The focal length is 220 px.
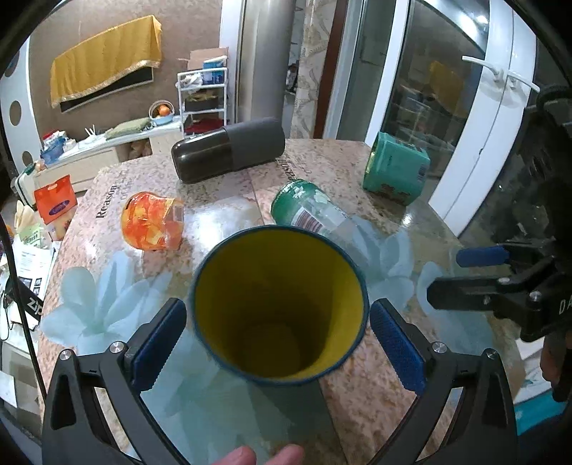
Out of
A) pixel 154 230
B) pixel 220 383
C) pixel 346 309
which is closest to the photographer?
pixel 346 309

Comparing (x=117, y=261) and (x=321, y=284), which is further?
(x=117, y=261)

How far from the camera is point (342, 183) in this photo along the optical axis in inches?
14.22

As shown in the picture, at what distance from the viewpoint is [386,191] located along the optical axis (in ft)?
1.06

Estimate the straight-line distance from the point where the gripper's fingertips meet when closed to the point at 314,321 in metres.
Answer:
0.04

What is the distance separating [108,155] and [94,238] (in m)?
1.67

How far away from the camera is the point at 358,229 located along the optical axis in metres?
0.29

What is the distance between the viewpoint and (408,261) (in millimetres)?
257

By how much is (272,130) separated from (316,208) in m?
0.19

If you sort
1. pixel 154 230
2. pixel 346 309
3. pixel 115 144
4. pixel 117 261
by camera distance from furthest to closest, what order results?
pixel 115 144 → pixel 117 261 → pixel 154 230 → pixel 346 309

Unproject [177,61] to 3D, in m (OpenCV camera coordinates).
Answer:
(-0.813, -1.381, 1.159)

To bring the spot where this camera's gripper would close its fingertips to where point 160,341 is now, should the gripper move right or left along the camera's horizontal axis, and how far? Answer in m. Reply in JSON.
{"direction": "left", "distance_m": 0.053}

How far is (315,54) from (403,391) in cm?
150.5

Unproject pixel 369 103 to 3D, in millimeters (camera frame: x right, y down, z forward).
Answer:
(649, -989, 1305)

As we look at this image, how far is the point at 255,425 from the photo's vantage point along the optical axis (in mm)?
127

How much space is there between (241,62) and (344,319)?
160.2 cm

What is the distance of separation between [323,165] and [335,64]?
4.090 feet

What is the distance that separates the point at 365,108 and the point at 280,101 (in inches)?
24.69

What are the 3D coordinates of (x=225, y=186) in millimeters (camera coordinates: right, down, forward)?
(-85, -78, 322)

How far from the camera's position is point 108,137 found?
3.924ft

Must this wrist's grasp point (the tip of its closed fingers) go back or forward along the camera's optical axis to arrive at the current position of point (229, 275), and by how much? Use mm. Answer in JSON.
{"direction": "back", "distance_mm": 18}

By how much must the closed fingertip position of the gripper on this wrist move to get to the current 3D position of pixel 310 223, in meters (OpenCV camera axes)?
(0.028, -0.049, 0.079)

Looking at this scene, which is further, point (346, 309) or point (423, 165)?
point (423, 165)

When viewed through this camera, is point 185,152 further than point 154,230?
Yes

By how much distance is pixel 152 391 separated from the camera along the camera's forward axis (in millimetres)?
131

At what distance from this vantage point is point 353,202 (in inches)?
12.81

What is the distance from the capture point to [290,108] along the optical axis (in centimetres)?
148.4
